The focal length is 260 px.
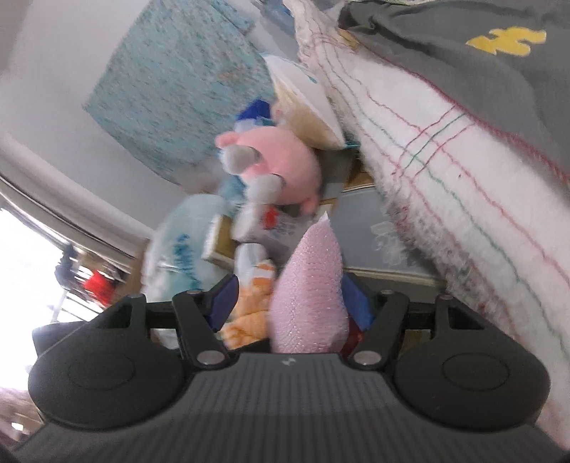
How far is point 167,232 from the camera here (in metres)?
0.346

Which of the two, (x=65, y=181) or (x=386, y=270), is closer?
(x=386, y=270)

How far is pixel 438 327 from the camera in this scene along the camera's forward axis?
6.5cm

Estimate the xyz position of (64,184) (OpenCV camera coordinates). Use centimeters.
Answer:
(-153.1, -22.4, 134.0)

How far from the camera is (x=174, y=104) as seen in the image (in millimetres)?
1686

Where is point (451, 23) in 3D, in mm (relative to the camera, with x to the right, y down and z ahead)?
(153, -181, 162)

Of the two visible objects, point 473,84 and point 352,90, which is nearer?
point 473,84

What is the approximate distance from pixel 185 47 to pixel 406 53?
5.867 feet

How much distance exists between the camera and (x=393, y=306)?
0.081 metres

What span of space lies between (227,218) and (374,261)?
157 millimetres

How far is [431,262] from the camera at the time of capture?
0.142 metres

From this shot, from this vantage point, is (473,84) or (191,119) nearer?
(473,84)

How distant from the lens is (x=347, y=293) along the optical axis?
0.114 meters

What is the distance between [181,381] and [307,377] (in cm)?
2.8

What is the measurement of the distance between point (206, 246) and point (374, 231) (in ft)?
0.559

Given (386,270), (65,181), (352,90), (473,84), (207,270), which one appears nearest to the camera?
(473,84)

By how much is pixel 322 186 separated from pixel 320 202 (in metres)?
0.024

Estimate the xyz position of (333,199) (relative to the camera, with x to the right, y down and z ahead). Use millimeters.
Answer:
(45, -17, 262)

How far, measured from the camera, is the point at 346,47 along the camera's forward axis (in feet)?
0.818

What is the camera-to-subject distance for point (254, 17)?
136.4 centimetres

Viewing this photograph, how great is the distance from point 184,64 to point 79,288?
7.434ft

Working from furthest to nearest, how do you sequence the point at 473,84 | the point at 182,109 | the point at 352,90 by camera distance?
the point at 182,109 → the point at 352,90 → the point at 473,84

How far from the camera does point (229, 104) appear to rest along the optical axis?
1.733 metres
